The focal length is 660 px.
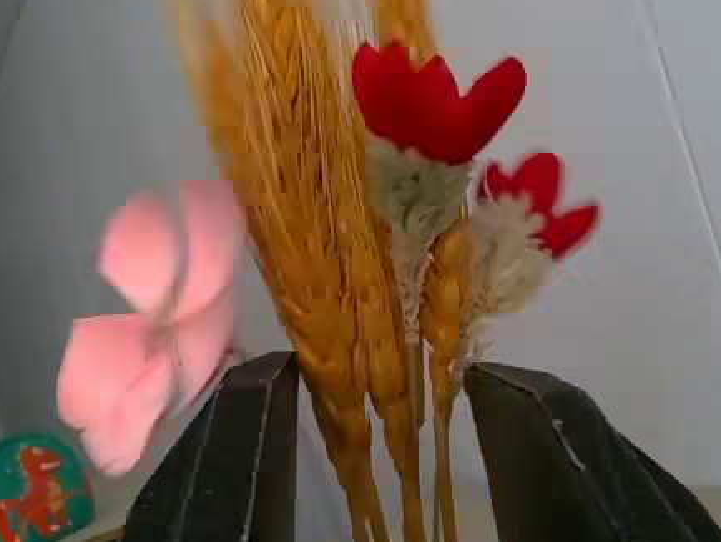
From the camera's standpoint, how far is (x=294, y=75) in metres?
0.103

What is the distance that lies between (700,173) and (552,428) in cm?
62.6

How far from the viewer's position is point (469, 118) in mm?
97

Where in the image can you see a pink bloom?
(148, 323)

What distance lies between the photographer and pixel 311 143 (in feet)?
0.334

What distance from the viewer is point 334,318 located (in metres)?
0.103

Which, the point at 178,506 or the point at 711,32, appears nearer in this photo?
the point at 178,506

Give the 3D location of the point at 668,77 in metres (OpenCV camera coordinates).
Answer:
(0.260, -0.163, 0.574)

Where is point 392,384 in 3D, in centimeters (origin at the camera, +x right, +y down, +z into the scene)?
(0.5, 1.8, 10.4)

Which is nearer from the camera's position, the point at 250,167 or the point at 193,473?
the point at 193,473

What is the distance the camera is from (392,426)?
10.7cm

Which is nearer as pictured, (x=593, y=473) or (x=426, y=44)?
(x=593, y=473)

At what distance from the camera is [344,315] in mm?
103

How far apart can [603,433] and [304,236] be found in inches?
2.03

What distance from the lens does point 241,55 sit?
0.106m

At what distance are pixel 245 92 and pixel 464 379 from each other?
59 millimetres

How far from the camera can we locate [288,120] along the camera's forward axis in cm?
10.3
